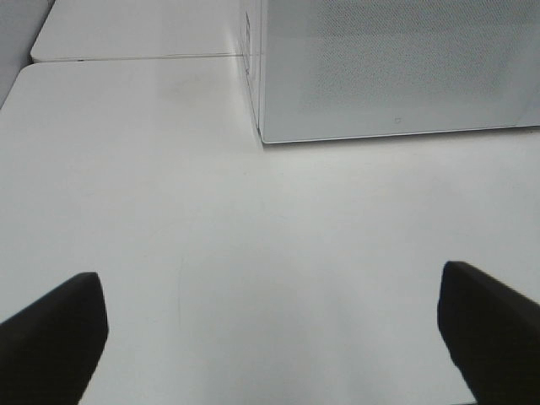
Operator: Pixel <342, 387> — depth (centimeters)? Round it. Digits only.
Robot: 29
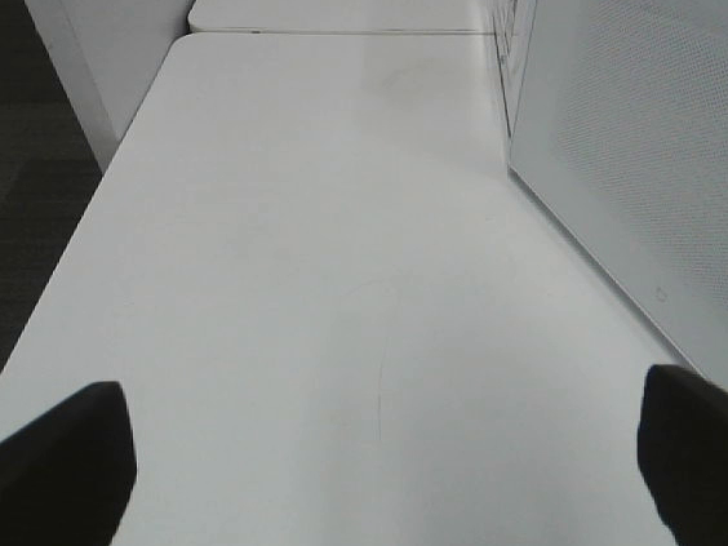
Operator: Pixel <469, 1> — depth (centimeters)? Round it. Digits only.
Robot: 66
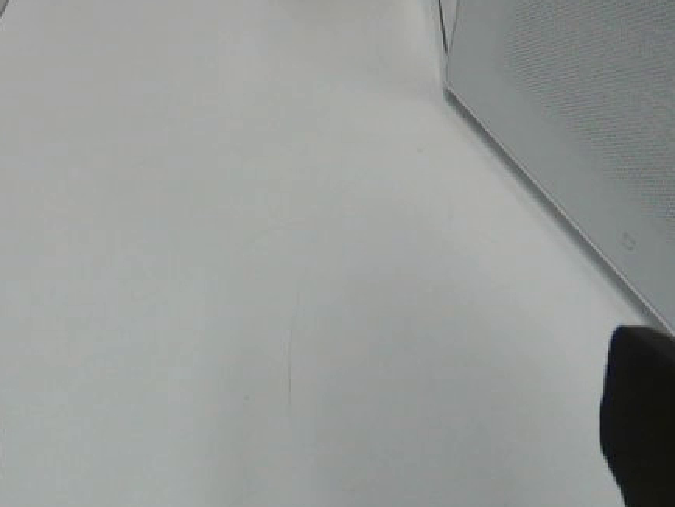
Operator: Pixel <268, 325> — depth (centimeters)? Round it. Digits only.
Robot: 40
